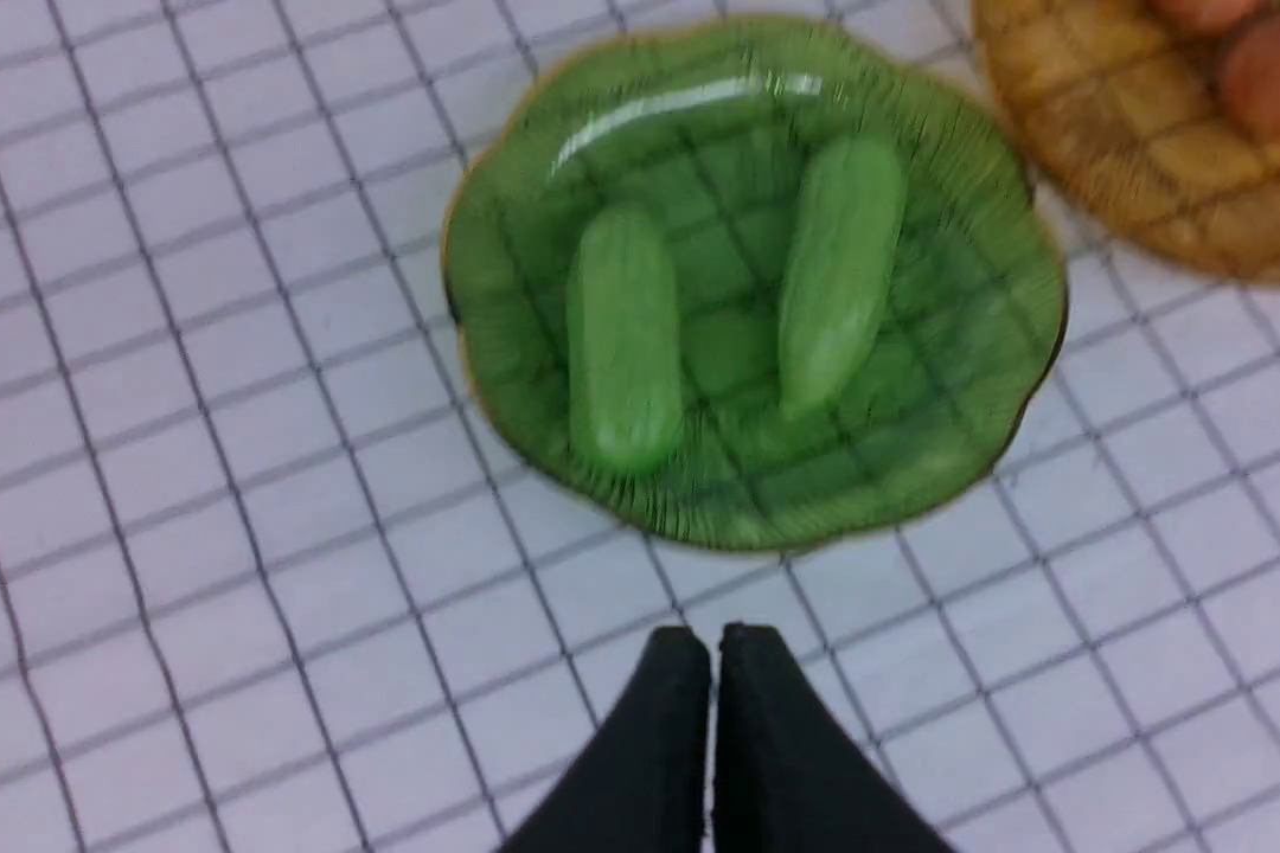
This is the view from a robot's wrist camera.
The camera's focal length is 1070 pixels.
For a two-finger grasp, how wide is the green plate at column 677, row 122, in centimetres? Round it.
The span of the green plate at column 677, row 122 from edge to edge is 25 cm.

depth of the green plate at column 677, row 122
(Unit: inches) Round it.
In camera coordinates, the green plate at column 677, row 122 has a depth of 19 in.

